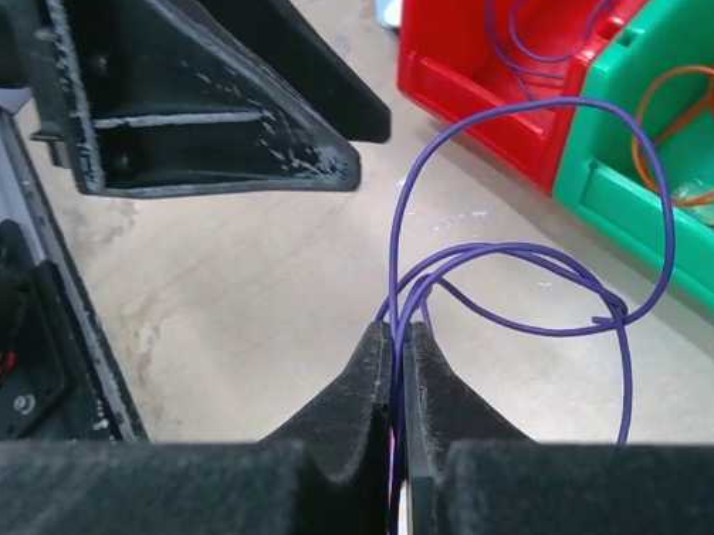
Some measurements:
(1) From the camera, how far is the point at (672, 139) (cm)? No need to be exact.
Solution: 28
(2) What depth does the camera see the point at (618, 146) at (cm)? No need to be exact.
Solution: 26
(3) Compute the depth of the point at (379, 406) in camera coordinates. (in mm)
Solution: 93
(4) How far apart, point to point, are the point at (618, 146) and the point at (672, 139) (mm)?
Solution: 47
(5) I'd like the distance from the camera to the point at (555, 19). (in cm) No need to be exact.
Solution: 35
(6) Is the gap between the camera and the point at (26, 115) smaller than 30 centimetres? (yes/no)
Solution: no
